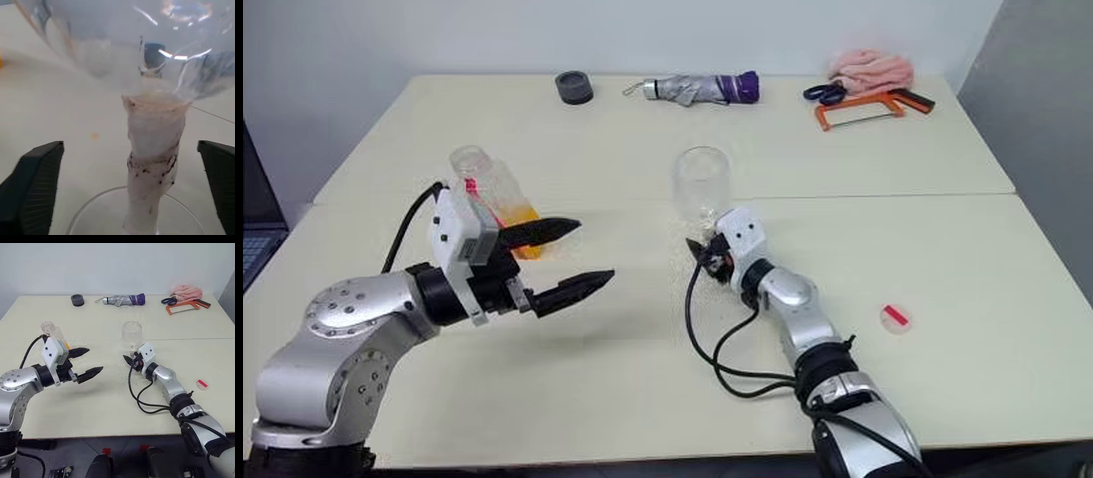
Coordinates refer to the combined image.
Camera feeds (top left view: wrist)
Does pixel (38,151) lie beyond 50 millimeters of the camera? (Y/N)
Y
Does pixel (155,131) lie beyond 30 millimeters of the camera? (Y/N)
Y
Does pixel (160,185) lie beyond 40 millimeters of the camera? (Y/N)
Y
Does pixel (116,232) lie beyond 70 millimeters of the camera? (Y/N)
Y
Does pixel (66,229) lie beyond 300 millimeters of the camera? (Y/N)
N
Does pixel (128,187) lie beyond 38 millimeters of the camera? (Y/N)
Y
